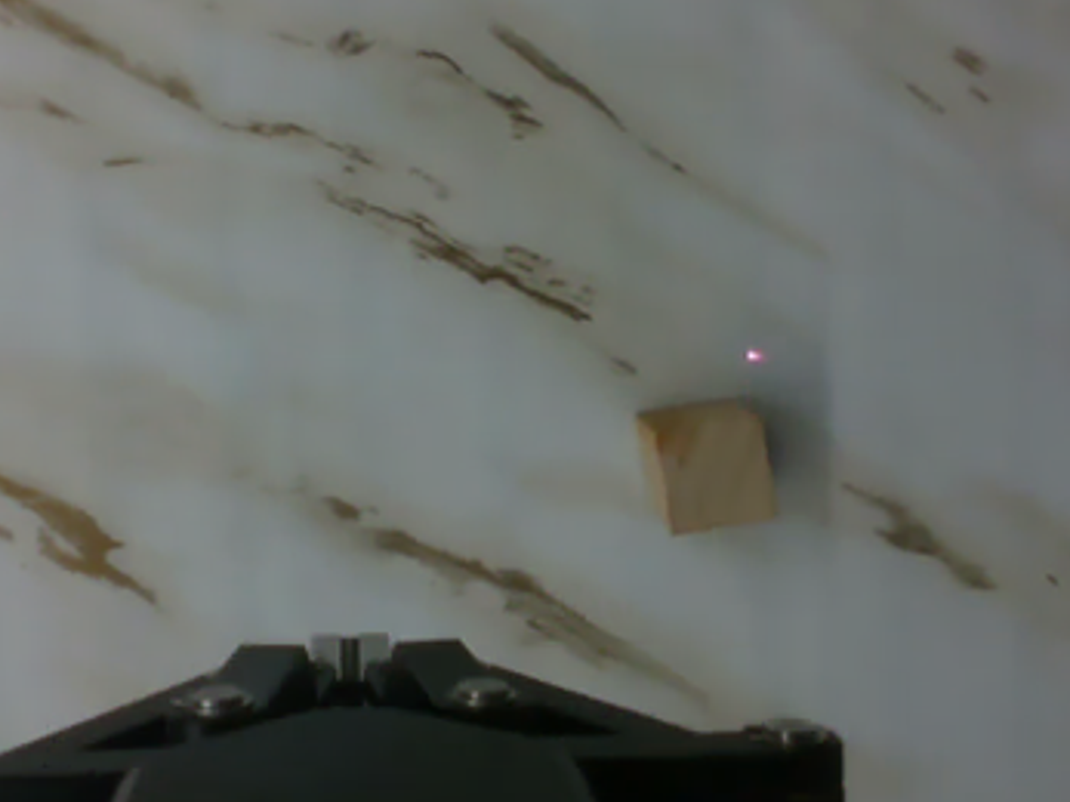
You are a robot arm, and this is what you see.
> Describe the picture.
A camera looks down past a dark gripper at a light wooden block on a white marbled surface with brown veins, with a small bright pinkish spot near the block.
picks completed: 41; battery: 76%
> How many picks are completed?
41 picks have been completed.
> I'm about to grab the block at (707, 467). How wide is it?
Roughly 3.5 centimetres
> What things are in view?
A wooden block, a small pinkish dot of light, a marbled surface and a black gripper are in view.
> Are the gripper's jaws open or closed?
Nearly closed
